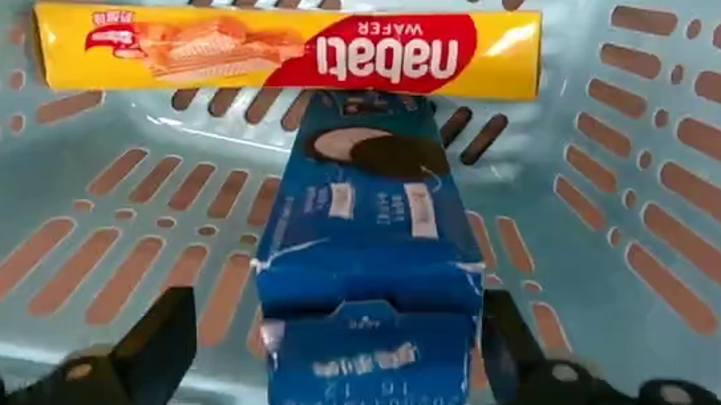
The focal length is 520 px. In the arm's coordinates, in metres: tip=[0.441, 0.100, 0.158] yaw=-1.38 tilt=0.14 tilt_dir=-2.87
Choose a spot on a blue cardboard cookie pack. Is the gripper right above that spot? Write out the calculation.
Blue cardboard cookie pack: at (369, 271)
Where the gripper would land: (341, 299)
Error right in the image ~ 0.009 m
Error up in the image ~ 0.020 m
Image right, in the arm's axes = (cos(yaw), sin(yaw)) = (cos(-1.38), sin(-1.38)) = (0.190, -0.982)
Image up, in the arm's axes = (-sin(yaw), cos(yaw)) = (0.982, 0.190)
Move = error right * image right + error up * image up = 0.009 * (0.190, -0.982) + 0.020 * (0.982, 0.190) = (0.021, -0.005) m
Goal = tip + move = (0.441, 0.100) + (0.021, -0.005) = (0.462, 0.095) m
Distance to move = sqrt(0.021**2 + (-0.005)**2) = 0.022 m
Lined up (within 0.02 m)? 0.022 >= 0.02, so no
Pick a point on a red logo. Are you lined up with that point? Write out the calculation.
Red logo: at (387, 56)
Where the gripper would land: (341, 299)
Error right in the image ~ 0.016 m
Error up in the image ~ 0.066 m
Image right, in the arm's axes = (cos(yaw), sin(yaw)) = (cos(-1.38), sin(-1.38)) = (0.190, -0.982)
Image up, in the arm's axes = (-sin(yaw), cos(yaw)) = (0.982, 0.190)
Move = error right * image right + error up * image up = 0.016 * (0.190, -0.982) + 0.066 * (0.982, 0.190) = (0.068, -0.003) m
Goal = tip + move = (0.441, 0.100) + (0.068, -0.003) = (0.509, 0.097) m
Distance to move = sqrt(0.068**2 + (-0.003)**2) = 0.068 m
Lined up (within 0.02 m)? 0.068 >= 0.02, so no
